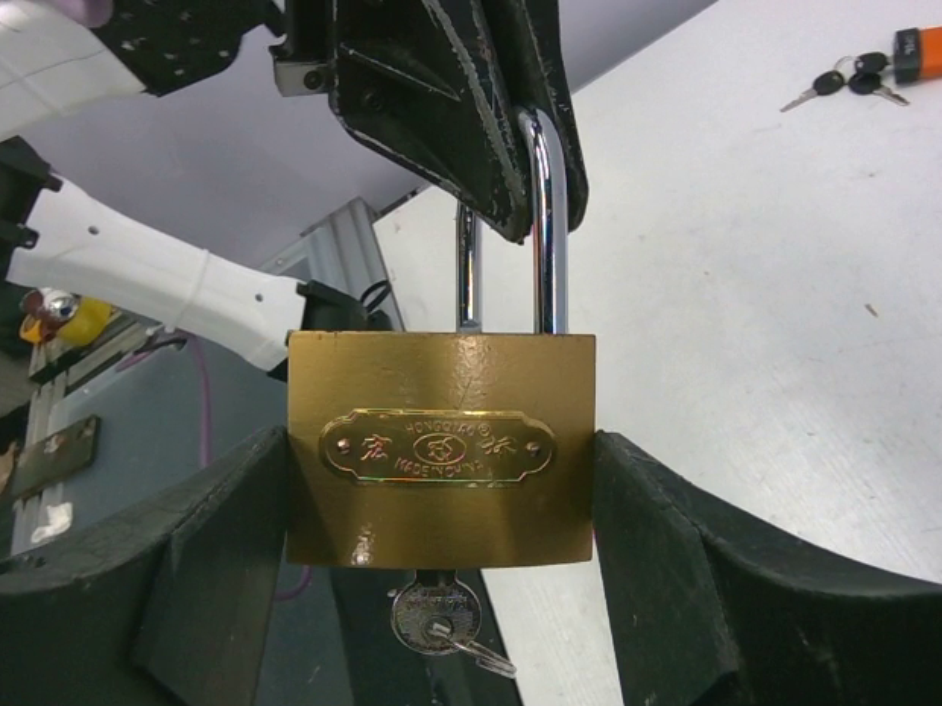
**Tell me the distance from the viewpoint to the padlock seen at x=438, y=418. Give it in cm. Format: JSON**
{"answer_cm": 13.8}

